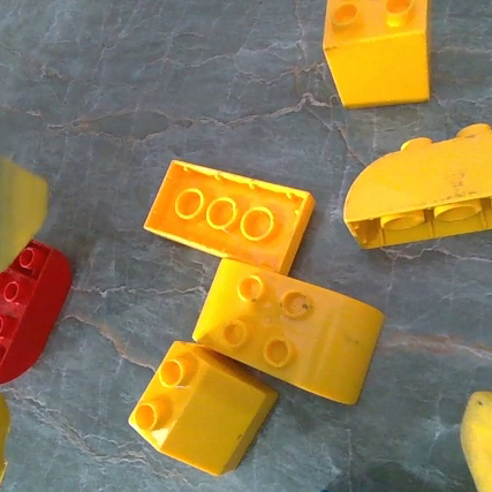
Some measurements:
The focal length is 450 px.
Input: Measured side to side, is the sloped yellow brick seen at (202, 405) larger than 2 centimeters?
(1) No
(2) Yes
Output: 2
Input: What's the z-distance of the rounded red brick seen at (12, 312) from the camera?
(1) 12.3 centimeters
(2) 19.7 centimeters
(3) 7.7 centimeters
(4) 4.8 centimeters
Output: 2
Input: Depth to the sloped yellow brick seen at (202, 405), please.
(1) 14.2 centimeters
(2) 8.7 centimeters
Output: 1
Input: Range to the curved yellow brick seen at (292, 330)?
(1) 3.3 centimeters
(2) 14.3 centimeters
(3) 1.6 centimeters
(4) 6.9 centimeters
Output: 2
